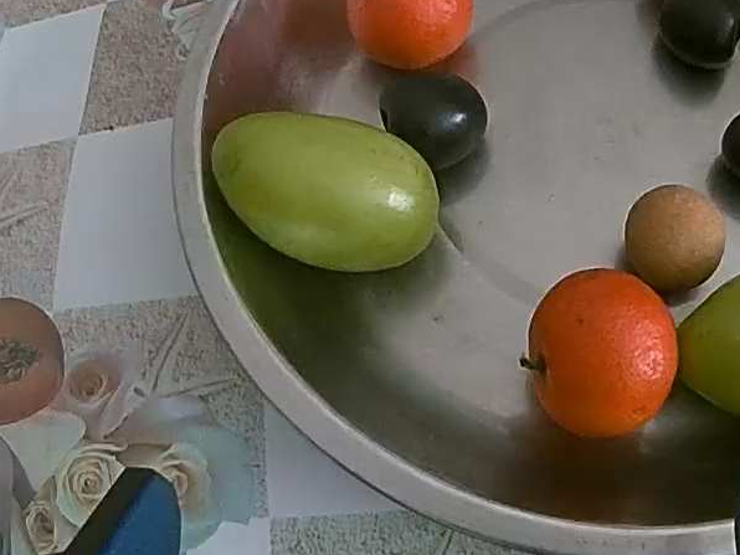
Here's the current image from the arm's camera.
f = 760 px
Q: If the camera wanted to lean toward the orange at pixel (604,333), which way would it lean, right or left?
A: right
Q: Which of the steel bowl at pixel (396,371) or the orange at pixel (604,333) would throw a shadow covering less area if both stood equally far from a single light?
A: the orange
Q: At the same range, which of the steel bowl at pixel (396,371) or the orange at pixel (604,333) would return fewer points to a depth camera?
A: the orange
